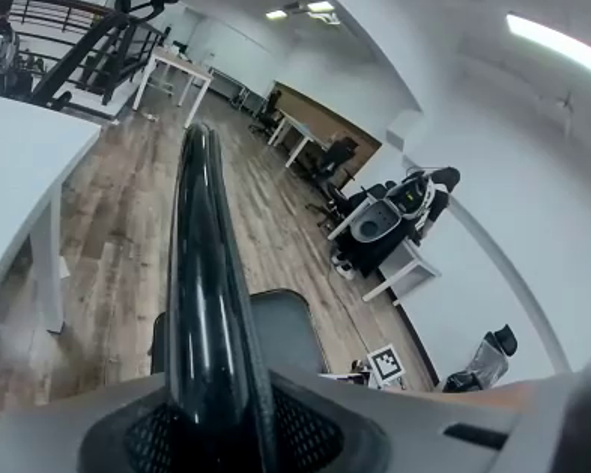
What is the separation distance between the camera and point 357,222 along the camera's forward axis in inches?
91.87

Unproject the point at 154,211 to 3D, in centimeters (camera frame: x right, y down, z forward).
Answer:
(-88.9, -17.7, 125.4)

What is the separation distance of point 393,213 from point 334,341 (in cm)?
124.6

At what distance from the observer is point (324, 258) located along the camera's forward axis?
2.510m

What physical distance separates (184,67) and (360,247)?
9.376ft

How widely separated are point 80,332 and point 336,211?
3209 millimetres

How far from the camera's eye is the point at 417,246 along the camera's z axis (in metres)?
2.512

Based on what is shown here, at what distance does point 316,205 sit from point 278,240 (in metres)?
1.797

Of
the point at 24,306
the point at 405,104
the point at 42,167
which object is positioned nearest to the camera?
the point at 42,167

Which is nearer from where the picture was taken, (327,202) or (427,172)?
(427,172)

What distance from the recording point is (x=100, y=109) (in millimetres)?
1515

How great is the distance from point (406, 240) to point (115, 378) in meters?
2.538

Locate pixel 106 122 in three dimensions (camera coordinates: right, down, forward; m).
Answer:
(-1.709, -1.164, 1.548)

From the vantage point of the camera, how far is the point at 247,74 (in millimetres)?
5599

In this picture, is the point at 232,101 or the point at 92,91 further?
the point at 232,101

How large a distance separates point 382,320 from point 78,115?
3.752 m

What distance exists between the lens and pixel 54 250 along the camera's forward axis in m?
0.306

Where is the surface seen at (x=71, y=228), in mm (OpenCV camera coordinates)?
(-1071, -65, 753)

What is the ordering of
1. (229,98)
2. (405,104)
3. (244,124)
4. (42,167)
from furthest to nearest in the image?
(229,98) > (244,124) > (405,104) > (42,167)

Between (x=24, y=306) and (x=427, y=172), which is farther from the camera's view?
(x=427, y=172)

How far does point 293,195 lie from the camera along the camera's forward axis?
337.6cm

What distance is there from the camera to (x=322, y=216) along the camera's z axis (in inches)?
139.37

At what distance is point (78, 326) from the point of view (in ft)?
1.789
